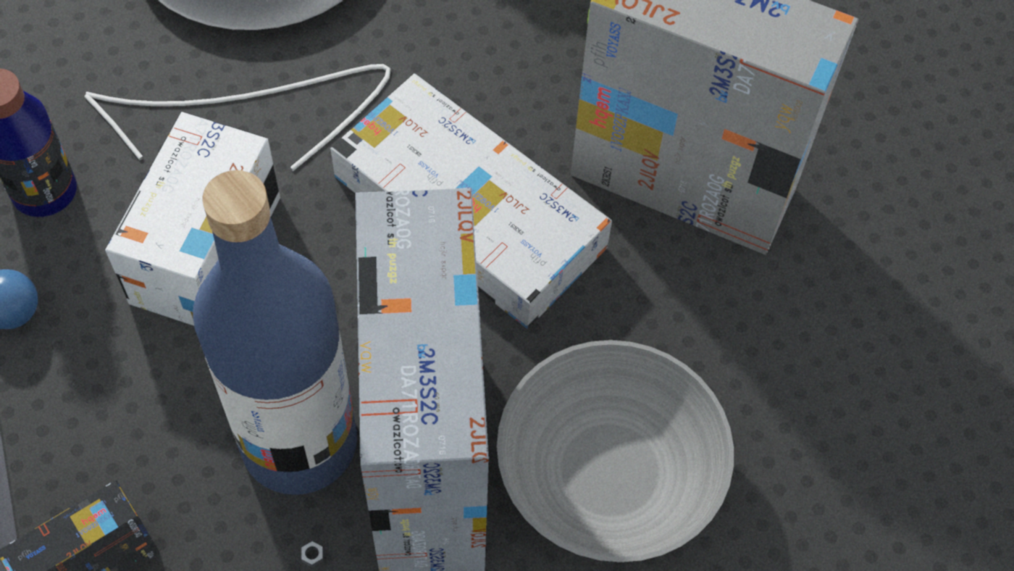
Straight-line distance, the bottle at pixel 273,345 to the spot at 688,261: 36.4 cm.
In this image, the depth of the nut at pixel 311,547 is roughly 92.0 cm.
From the spot at 384,159 to the nut at pixel 311,547 it is 27.1 cm.
Along the camera's viewing axis, the box at pixel 707,106 is 92.2 cm out.
The box at pixel 707,106 and the spot at 342,35 are 32.5 cm apart.
The estimated distance from the spot at 228,351 to the spot at 479,294 is 27.4 cm.
